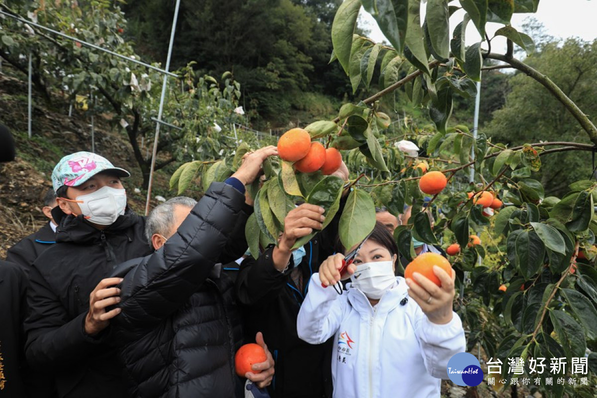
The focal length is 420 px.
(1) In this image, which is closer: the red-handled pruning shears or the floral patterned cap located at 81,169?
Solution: That would be the red-handled pruning shears.
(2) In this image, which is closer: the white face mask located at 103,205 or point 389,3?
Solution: That would be point 389,3.
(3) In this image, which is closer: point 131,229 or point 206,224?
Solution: That would be point 206,224.
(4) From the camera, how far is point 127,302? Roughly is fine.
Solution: It's about 955 millimeters away.
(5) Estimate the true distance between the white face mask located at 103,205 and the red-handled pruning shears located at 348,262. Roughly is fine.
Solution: Looks like 733 millimeters.
